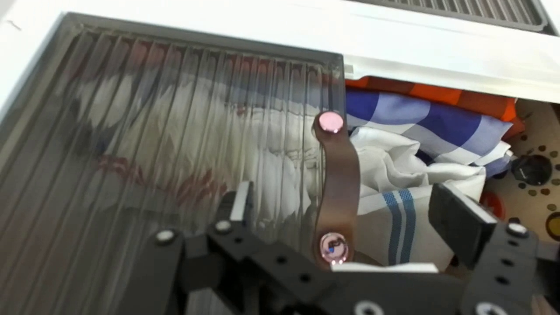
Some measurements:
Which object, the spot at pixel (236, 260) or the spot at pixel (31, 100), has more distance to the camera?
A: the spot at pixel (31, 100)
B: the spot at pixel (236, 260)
A
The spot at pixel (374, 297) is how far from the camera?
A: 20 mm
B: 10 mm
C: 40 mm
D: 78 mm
D
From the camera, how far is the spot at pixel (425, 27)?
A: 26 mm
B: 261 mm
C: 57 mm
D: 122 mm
B
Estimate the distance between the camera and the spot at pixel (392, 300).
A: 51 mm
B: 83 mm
B
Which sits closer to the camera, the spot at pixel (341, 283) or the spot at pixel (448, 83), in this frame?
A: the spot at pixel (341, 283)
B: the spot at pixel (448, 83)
A
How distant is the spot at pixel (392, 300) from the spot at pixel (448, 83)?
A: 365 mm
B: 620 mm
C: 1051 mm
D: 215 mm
D
